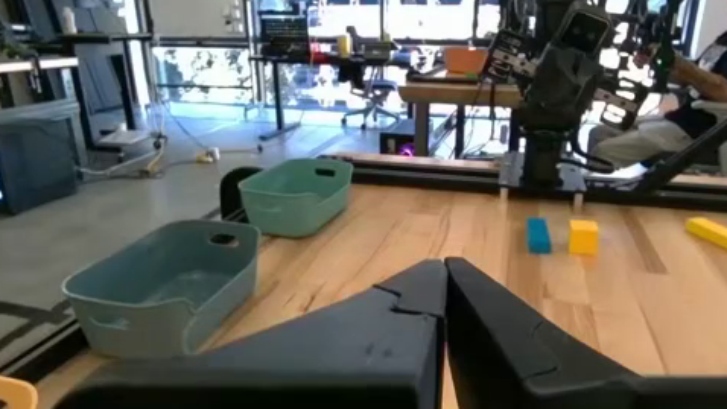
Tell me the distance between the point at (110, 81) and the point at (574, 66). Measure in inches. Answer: 175.7 in.
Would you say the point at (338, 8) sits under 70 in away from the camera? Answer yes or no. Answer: No.
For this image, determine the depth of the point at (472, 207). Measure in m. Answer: 0.694 m.
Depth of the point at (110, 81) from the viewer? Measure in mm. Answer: 4222 mm.
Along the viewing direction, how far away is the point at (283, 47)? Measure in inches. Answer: 175.5 in.
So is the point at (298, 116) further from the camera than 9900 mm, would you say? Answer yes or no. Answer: No.
